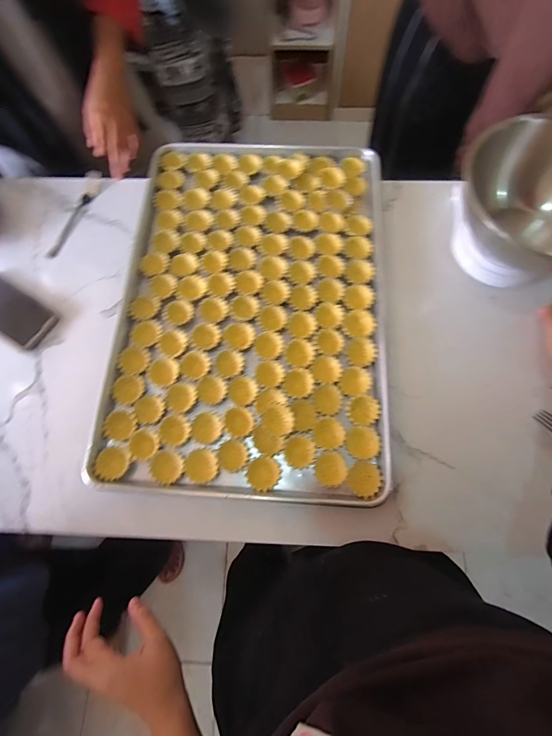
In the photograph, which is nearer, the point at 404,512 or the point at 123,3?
the point at 404,512

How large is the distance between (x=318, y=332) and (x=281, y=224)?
207 mm

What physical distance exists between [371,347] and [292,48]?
1.762m

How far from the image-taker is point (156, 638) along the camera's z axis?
35.7 cm

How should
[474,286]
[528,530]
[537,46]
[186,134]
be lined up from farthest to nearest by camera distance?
[186,134]
[537,46]
[474,286]
[528,530]

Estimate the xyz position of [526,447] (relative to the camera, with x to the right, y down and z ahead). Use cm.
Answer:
(33.5, 10.6, 45.4)

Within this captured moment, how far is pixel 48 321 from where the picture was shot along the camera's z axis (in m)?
0.532

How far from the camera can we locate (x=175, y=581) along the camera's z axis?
45.19 inches

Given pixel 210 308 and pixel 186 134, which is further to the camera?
pixel 186 134

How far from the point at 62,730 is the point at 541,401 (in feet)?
5.046

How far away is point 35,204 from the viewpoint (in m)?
0.621

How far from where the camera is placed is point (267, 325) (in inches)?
20.20

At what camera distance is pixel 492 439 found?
46.5 centimetres

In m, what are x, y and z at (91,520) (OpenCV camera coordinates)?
(-0.241, 0.200, 0.445)

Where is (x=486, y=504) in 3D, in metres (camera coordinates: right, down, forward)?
(0.273, 0.177, 0.440)

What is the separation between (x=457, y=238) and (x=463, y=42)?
21.40 inches

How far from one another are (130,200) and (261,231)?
0.248 meters

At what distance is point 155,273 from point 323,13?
165.4 centimetres

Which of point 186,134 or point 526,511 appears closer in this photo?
point 526,511

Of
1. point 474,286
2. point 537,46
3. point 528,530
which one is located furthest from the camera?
point 537,46

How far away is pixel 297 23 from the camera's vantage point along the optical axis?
147.2cm

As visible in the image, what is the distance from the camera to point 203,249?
0.560m

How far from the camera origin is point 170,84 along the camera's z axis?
4.283 feet
